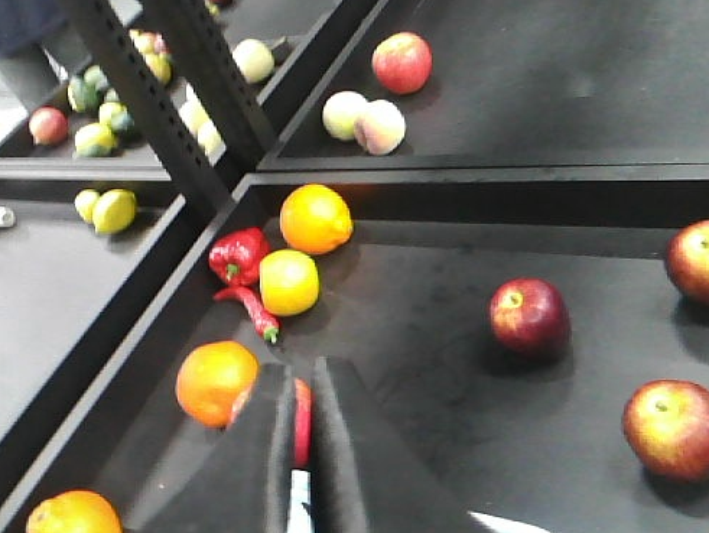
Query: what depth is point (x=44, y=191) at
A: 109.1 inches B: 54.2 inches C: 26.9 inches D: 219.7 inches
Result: B
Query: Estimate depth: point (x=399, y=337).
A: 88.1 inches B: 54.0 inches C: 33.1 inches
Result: C
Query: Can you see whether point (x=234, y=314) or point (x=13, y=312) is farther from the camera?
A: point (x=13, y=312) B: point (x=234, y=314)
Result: A
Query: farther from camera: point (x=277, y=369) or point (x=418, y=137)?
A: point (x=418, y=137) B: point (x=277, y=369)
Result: A
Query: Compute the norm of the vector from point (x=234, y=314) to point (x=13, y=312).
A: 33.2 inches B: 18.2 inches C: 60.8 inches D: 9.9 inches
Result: B
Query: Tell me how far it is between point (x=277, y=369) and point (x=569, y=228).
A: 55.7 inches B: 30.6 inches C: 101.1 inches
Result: B
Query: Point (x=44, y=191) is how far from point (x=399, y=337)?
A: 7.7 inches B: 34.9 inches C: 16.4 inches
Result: B
